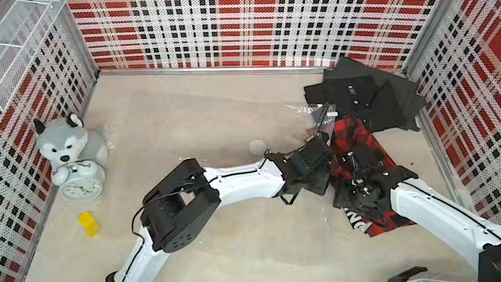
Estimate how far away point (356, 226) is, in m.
0.855
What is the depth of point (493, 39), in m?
0.879
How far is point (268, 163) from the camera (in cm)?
65.3
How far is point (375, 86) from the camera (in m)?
1.166
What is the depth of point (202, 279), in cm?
79.3
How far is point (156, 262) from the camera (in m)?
0.576
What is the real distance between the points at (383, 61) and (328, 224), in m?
0.711
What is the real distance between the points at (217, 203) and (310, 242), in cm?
45.5
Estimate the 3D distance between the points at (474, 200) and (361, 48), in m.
0.598
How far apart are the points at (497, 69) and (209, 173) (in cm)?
80.6
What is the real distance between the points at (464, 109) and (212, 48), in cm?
83.4
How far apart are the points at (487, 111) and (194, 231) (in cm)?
84.8
